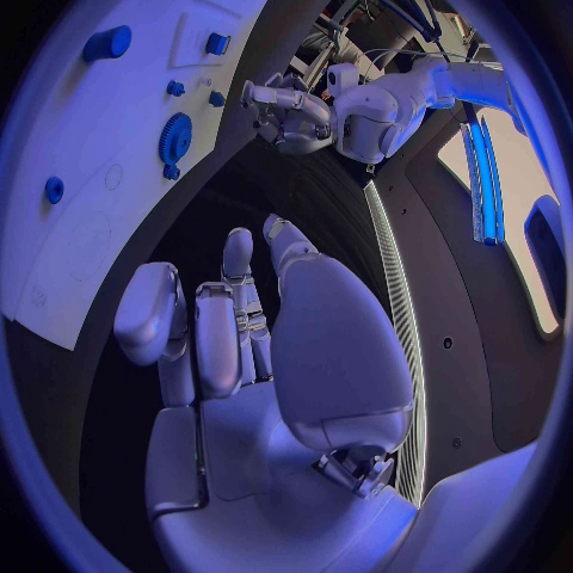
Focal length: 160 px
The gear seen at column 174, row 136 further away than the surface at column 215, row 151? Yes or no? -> no
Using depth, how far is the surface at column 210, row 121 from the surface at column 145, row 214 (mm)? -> 171 mm
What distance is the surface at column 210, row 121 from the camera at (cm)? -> 21.0 cm
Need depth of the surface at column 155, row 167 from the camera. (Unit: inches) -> 5.9 in
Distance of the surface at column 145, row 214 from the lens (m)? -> 0.170 m
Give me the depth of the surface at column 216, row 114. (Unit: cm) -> 21.1 cm
